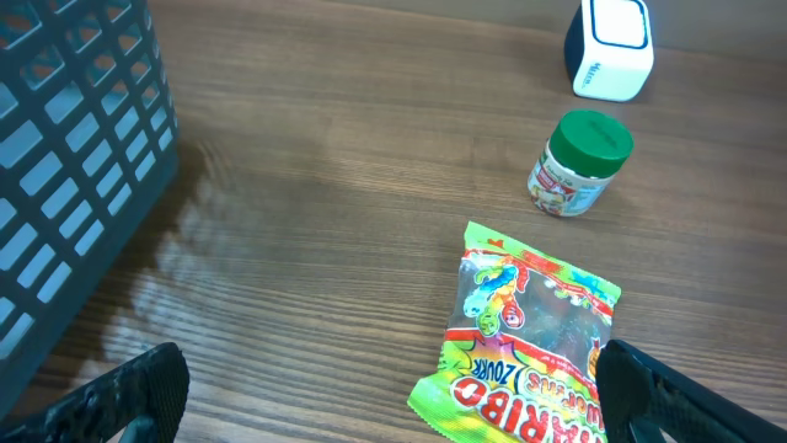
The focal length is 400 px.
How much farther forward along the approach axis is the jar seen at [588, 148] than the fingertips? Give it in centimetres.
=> 26.0 centimetres
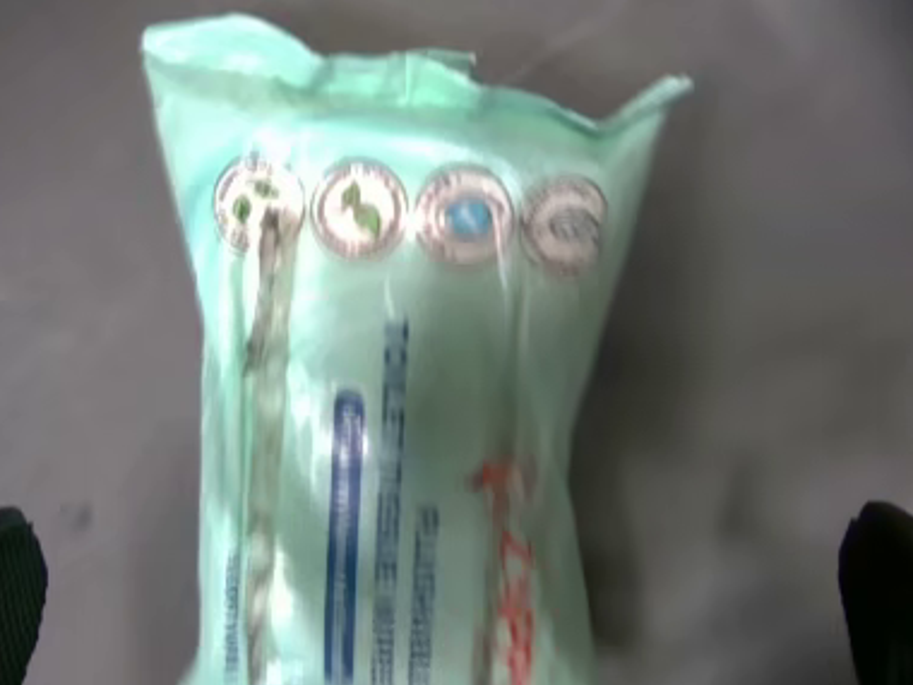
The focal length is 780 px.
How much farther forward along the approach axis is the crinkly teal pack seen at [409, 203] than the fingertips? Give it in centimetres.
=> 2.4 centimetres
